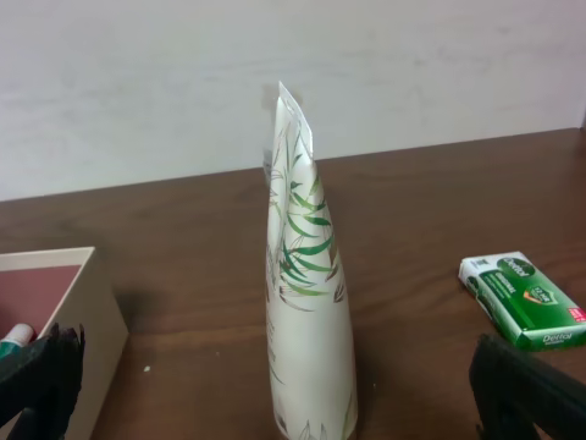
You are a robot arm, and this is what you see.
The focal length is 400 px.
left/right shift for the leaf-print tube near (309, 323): Right: 1.5 cm
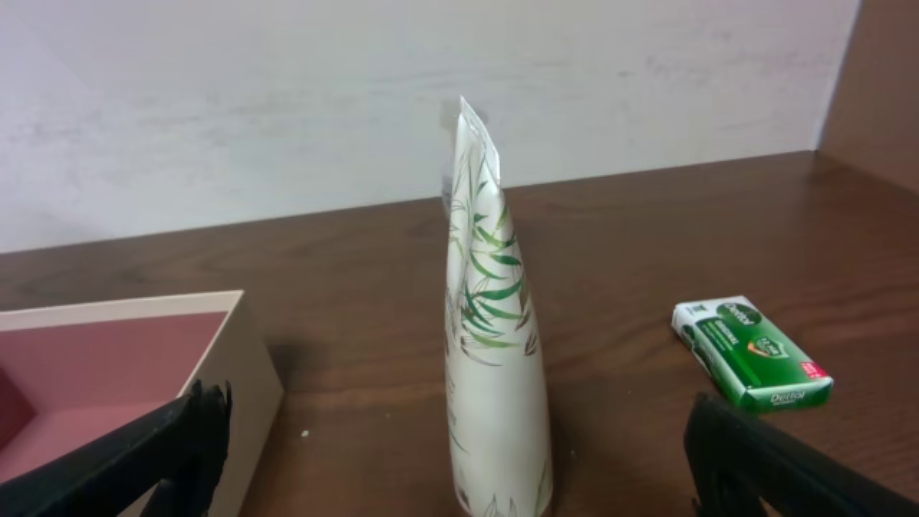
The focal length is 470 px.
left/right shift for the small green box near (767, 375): Right: 18.4 cm
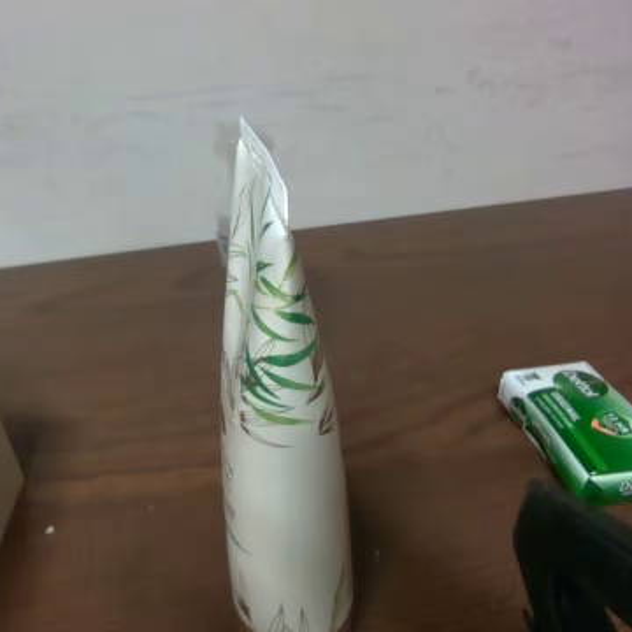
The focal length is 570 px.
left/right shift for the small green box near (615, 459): Right: 18.4 cm
